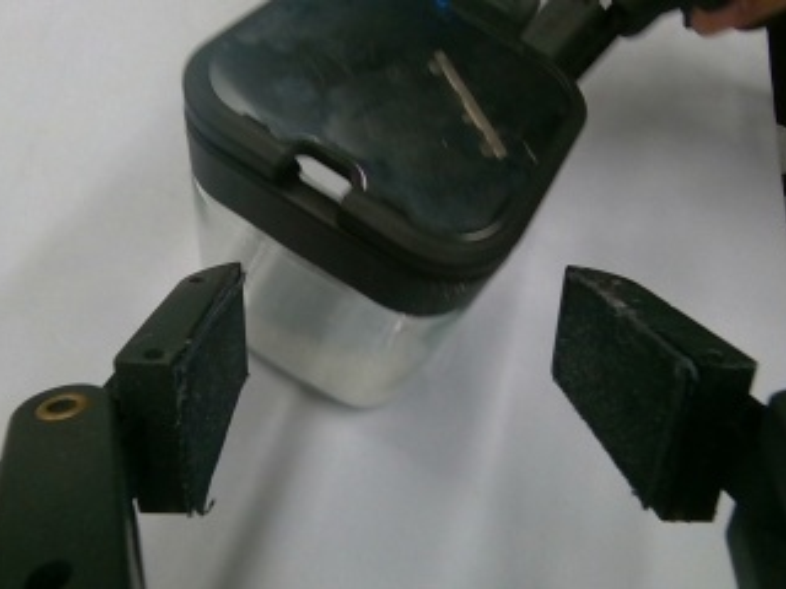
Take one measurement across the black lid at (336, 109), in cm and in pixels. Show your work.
Actual size: about 7.8 cm
Edge pixels: (211, 39), (528, 217)
Apparent size = sqrt((528 - 211)^2 + (217 - 39)^2) = 364 px
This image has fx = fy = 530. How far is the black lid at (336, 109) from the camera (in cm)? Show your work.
Depth = focal length * actual size / apparent size = 530 * 7.8 / 364 = 11.4 cm
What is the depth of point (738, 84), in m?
0.289
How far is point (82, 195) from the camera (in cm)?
18.5
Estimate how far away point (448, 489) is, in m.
0.158
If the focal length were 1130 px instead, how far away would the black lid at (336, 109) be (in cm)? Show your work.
Depth = focal length * actual size / apparent size = 1130 * 7.8 / 364 = 24.2 cm
